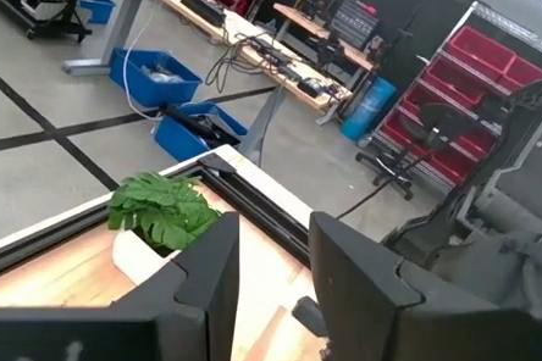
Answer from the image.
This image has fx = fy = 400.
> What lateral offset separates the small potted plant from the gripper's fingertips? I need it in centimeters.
9.4 cm left
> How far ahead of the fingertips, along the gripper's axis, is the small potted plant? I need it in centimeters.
about 27.7 cm
